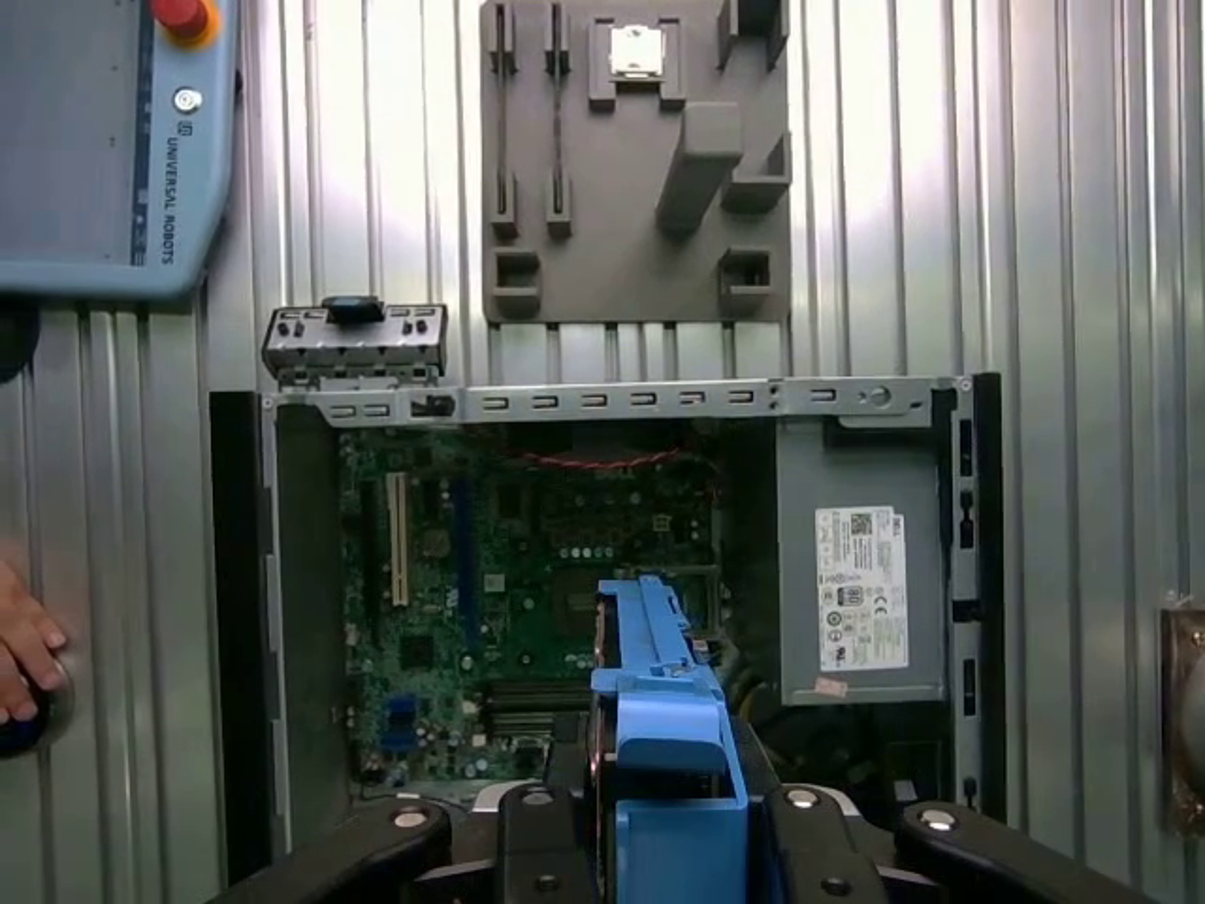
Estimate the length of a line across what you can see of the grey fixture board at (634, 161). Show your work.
Physical span ≈ 19.9 cm
Endpoints: (484, 161), (789, 161)
Apparent span = 789 − 484 = 305 px
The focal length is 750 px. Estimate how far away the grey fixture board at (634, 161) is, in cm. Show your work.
Depth = focal length × physical span ÷ apparent span = 750 × 19.9 ÷ 305 = 48.9 cm
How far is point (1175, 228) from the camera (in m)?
0.51
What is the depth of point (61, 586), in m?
0.50
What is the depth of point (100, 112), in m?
0.47
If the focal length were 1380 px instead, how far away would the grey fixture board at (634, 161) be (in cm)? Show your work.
Depth = focal length × physical span ÷ apparent span = 1380 × 19.9 ÷ 305 = 90.0 cm
